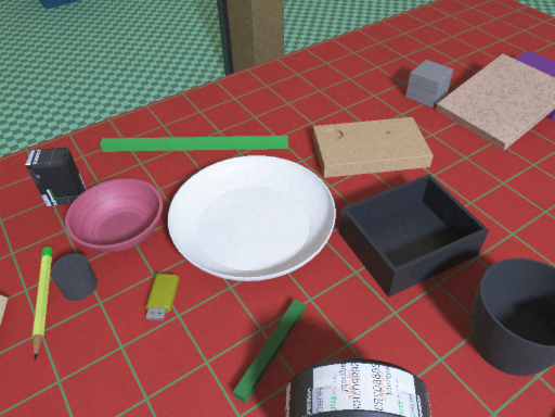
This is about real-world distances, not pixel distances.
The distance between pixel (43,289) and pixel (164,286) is 99 mm.
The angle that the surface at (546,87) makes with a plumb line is 77°.
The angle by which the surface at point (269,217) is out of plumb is 90°.
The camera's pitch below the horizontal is 46°.
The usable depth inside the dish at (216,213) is 21 mm.
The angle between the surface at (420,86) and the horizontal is 90°.
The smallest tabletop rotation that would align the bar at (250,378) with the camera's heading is 32°.
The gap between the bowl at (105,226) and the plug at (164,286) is 33 mm.
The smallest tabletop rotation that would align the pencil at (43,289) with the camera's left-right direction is 76°.
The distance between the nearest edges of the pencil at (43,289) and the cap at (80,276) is 9 mm.
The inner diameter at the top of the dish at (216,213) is 147 mm.
